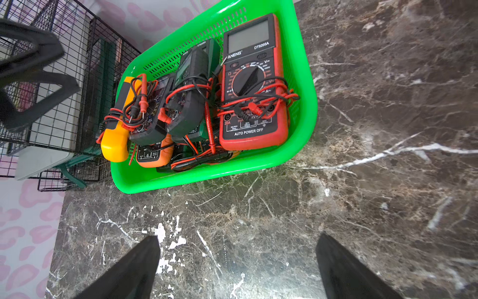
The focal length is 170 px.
Question: Could you tell me how far to the left or right the multimeter at (253, 52) is from the fingers?
Answer: 2.0 centimeters to the right.

Question: Where is the green basket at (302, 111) left-right relative to the gripper fingers, and how far?
Answer: 7.5 centimeters to the right.

Question: Along the approach direction, how far must the gripper still advance to reach the green basket?
Answer: 13.0 centimeters.

Question: Camera frame question: should the TCP go up or down to point at the green basket?
Answer: Up.

